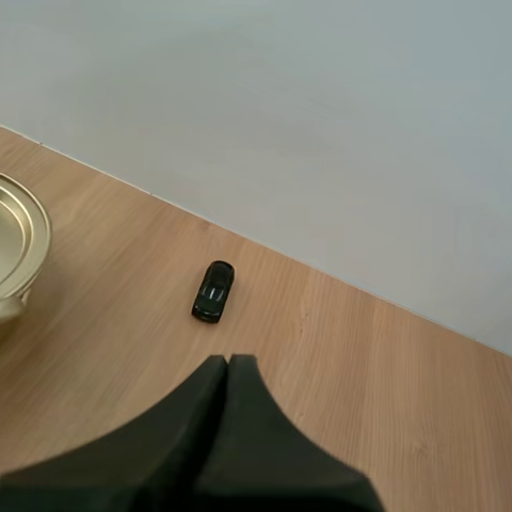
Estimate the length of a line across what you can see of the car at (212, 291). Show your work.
Real size ≈ 2.5 cm
Opposite edges: (201, 287), (227, 296)
Apparent size = √((227 − 201)² + (296 − 287)²) = 28 px
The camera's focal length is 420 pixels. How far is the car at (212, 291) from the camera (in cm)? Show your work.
Distance from the camera = focal length × real size / apparent size = 420 × 2.5 / 28 = 37.5 cm
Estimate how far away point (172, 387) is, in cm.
32.2
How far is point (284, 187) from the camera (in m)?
0.426
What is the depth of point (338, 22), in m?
0.322
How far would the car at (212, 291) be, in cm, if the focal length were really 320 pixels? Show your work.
Distance from the camera = focal length × real size / apparent size = 320 × 2.5 / 28 = 28.6 cm
